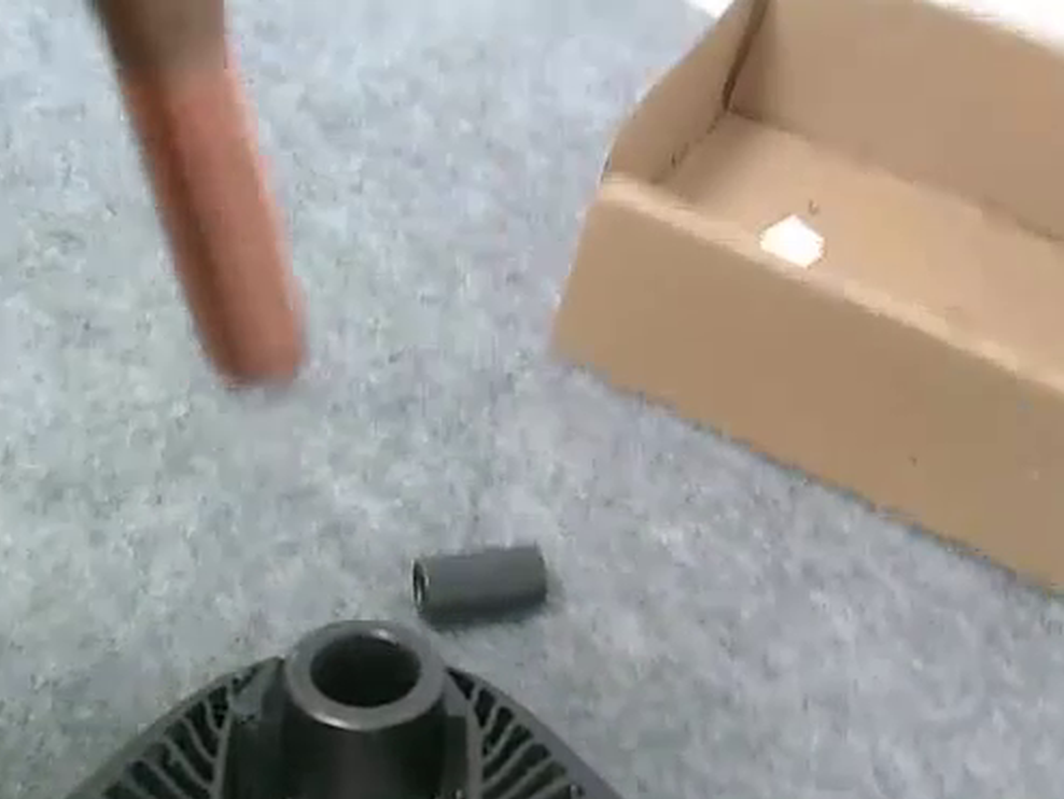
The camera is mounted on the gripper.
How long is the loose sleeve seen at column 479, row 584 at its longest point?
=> Roughly 0.035 m.
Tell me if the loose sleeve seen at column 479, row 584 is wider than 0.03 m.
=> No.
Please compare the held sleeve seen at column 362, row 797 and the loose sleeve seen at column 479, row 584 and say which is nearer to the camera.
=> The held sleeve.
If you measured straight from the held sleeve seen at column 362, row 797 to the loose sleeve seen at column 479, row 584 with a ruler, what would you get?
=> Roughly 0.141 m.
